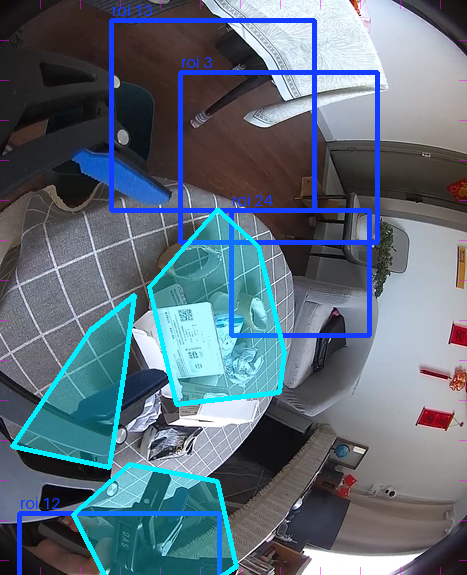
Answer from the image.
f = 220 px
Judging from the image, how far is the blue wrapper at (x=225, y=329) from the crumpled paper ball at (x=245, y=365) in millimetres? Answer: about 64mm
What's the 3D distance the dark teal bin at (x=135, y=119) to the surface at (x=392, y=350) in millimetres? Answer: about 1821mm
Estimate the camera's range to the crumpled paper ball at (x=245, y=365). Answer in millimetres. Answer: about 265mm
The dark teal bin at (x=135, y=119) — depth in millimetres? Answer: about 372mm
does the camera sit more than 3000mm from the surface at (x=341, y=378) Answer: nope
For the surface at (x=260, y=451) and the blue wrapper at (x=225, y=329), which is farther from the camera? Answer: the surface at (x=260, y=451)
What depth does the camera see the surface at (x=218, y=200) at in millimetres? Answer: about 221mm
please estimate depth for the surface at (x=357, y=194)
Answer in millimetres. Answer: about 2330mm
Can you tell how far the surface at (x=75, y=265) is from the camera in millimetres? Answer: about 131mm
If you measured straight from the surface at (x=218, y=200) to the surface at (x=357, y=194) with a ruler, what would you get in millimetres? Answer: about 2906mm
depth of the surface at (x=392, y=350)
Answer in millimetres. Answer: about 1202mm
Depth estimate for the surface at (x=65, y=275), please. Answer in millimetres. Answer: about 126mm
